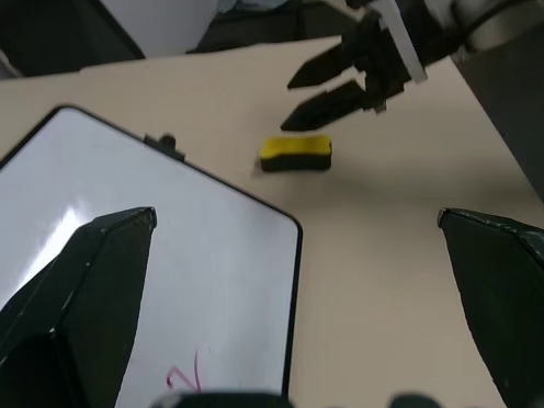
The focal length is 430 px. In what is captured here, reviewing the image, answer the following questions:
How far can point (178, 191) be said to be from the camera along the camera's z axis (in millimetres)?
253

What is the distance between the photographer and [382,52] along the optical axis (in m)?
0.299

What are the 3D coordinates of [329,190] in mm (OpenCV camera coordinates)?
(46, -11, 348)

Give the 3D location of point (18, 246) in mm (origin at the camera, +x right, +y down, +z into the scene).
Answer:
(-109, 18, 183)

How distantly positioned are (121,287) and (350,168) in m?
0.304

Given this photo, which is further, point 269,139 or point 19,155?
point 269,139

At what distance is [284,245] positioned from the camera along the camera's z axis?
272 millimetres

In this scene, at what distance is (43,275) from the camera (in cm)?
6.7

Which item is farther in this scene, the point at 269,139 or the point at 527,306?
the point at 269,139

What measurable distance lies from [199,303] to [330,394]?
0.082 meters

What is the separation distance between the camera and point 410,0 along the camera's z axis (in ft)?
0.951

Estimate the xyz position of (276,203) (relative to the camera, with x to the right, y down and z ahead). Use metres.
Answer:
(0.004, -0.001, 0.346)

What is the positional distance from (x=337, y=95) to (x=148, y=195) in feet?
0.556

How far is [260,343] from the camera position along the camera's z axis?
21.5 cm

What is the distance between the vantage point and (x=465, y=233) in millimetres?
93

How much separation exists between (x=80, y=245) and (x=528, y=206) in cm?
32.1

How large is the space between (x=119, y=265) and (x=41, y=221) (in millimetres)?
142

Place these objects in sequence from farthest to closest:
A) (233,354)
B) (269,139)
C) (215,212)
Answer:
1. (269,139)
2. (215,212)
3. (233,354)

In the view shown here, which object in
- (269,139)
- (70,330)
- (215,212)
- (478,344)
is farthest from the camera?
(269,139)

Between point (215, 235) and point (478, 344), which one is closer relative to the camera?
point (478, 344)

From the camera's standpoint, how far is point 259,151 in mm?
409

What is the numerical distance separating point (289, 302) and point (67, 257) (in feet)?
0.605

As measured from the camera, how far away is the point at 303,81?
1.209 feet
